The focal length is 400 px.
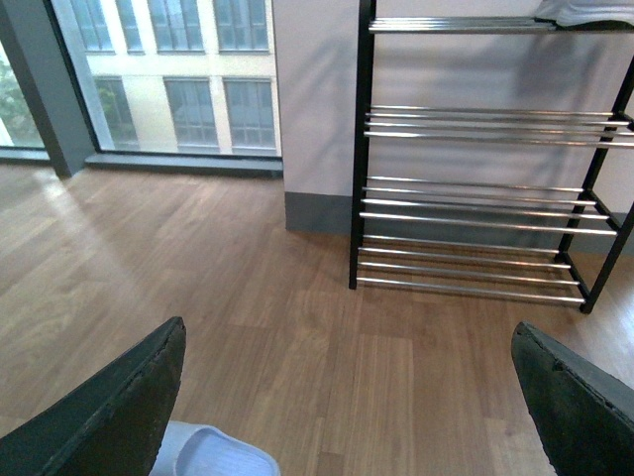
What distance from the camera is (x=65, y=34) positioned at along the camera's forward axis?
1418 mm

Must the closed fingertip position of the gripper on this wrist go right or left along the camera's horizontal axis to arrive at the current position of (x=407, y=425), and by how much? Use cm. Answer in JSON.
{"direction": "right", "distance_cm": 13.4}

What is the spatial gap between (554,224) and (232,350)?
0.824 metres

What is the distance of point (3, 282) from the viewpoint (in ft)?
3.042

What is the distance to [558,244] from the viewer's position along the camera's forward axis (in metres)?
1.002

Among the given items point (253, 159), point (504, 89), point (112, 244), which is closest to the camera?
point (504, 89)

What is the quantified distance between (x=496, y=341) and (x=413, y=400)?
222 millimetres

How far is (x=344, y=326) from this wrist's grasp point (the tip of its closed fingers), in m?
0.713

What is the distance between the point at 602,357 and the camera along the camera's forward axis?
2.340 ft

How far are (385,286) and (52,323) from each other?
0.718 metres

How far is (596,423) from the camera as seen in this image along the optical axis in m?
0.072

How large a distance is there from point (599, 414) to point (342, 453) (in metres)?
0.583

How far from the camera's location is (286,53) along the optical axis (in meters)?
0.875

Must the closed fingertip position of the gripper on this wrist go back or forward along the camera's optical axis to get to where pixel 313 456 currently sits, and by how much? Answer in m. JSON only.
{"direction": "forward", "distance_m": 0.478}

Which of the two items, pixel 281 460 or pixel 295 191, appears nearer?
pixel 281 460

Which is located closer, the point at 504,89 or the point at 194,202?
the point at 504,89

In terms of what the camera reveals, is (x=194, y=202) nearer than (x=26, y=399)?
No

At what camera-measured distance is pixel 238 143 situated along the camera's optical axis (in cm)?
157.9

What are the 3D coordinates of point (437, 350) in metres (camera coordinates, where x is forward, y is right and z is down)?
(0.741, 0.226, 0.203)

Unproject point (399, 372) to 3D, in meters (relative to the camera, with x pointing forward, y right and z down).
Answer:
(0.702, 0.147, 0.231)

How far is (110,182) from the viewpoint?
1425 millimetres

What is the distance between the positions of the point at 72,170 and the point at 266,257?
3.474 ft

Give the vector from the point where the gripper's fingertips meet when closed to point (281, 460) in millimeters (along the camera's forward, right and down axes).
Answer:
(476, -60, 298)

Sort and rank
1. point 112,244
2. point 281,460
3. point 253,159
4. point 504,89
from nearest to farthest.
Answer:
point 281,460 < point 504,89 < point 112,244 < point 253,159

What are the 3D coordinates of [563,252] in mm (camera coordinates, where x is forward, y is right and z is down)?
(984, 618, 24)

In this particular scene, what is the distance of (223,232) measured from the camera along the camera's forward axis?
3.681 ft

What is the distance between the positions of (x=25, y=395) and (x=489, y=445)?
76.8 centimetres
